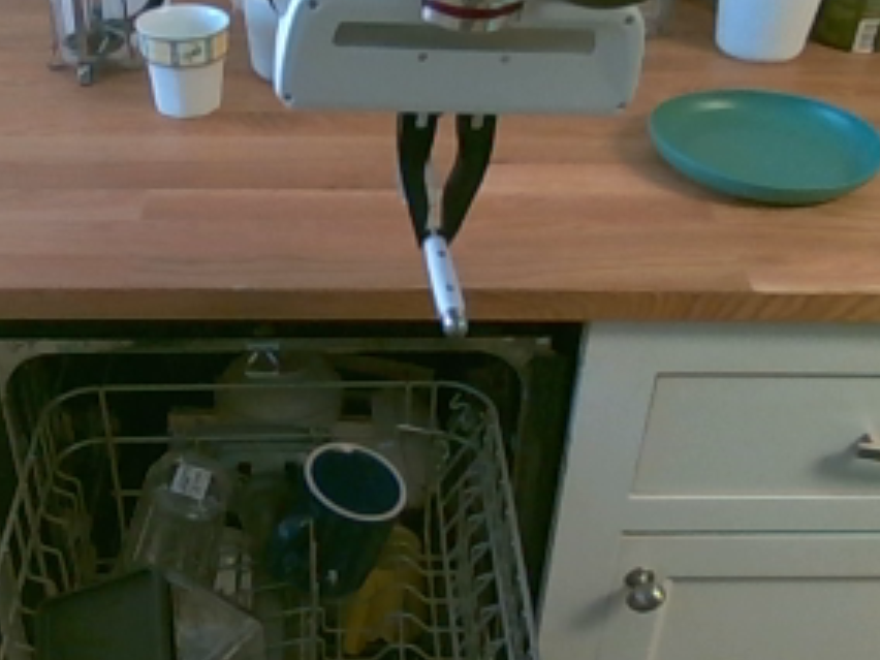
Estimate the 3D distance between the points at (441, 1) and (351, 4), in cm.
4.9
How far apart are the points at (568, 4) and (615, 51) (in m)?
0.170
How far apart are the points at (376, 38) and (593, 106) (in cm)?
12.9
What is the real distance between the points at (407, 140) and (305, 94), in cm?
6.9
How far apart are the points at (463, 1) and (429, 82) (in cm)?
6.4
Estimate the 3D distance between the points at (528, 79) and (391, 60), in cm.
7.6
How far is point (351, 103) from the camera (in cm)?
67.5
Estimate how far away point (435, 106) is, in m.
0.678
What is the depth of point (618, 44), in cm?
65.1
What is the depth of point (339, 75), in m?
0.662
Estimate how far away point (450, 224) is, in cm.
74.5
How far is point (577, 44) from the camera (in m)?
0.656
